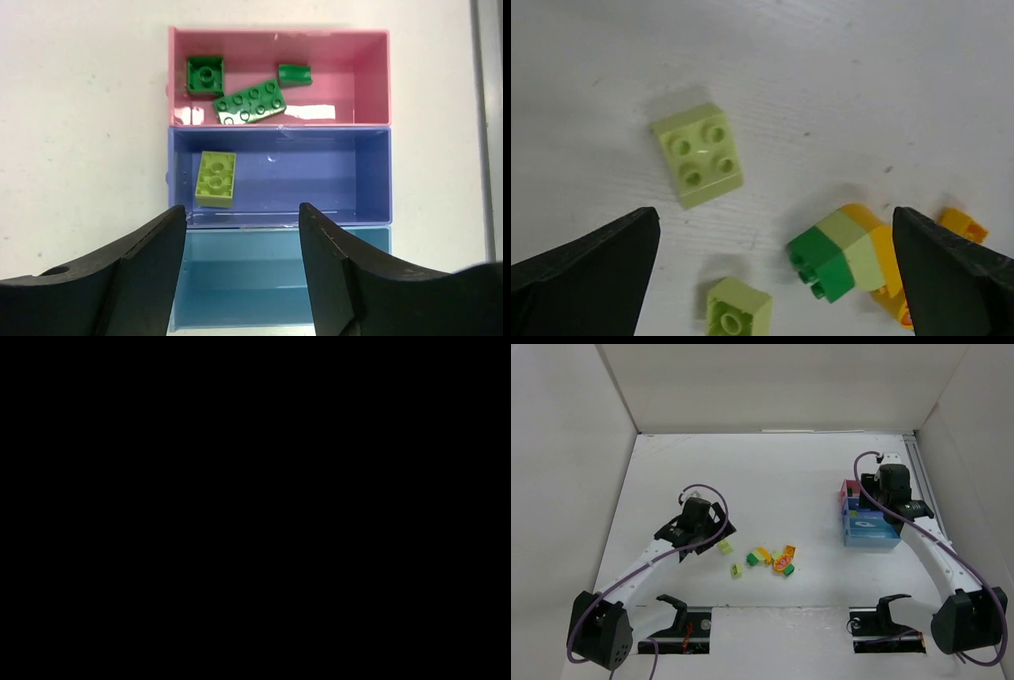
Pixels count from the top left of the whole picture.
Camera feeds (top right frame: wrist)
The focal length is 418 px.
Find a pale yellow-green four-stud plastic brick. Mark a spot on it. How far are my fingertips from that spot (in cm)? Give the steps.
Where the fingertips would meet: at (772, 216), depth ≈ 14.9 cm
Pale yellow-green four-stud plastic brick: at (698, 154), depth ≈ 18.8 cm
Ahead = object depth - fingertip depth = 18.8 - 14.9 = 3.9 cm
Right of the fingertips ≈ -3.5 cm
Down from the fingertips ≈ -2.4 cm
Distance = √(ahead² + right² + down²) = √(3.9² + (-3.5)² + (-2.4)²) = 5.8 cm
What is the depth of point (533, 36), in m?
0.161
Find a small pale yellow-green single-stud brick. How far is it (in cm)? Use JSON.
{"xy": [738, 315], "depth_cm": 22.7}
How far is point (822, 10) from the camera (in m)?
0.213
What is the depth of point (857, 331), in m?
0.322
